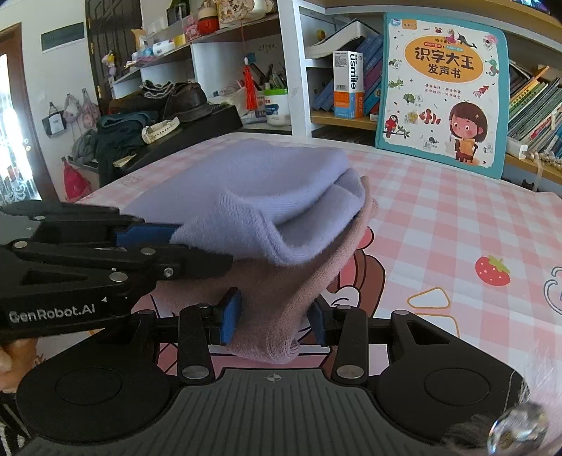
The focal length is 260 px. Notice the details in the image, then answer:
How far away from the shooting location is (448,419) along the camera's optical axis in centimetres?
3.4

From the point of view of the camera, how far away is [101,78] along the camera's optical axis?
1.666m

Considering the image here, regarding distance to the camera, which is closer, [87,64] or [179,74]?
[179,74]

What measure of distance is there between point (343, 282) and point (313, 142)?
380 mm

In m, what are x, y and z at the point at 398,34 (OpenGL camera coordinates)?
(0.231, 0.364, -0.333)

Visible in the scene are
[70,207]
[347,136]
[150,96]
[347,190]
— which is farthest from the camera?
[150,96]

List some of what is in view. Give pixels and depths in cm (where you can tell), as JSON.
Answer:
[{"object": "knit garment", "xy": [267, 196]}, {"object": "brown shoe", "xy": [183, 100], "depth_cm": 56.6}, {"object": "pink-and-white checked tablecloth", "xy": [439, 210], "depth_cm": 24.7}]

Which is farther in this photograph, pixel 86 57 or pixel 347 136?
pixel 86 57

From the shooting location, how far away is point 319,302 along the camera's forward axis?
4.31 inches

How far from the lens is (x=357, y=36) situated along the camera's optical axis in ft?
1.263

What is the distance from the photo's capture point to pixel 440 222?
0.753ft

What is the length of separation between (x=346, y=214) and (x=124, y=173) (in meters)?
0.507

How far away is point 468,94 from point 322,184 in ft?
1.221

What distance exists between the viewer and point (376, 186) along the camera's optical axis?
306 mm

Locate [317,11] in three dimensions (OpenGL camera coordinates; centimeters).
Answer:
(10.3, 50.4, -42.8)

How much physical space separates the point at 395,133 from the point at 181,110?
0.499 m

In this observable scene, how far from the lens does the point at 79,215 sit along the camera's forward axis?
0.121 m

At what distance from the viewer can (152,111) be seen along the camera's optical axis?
0.640 meters
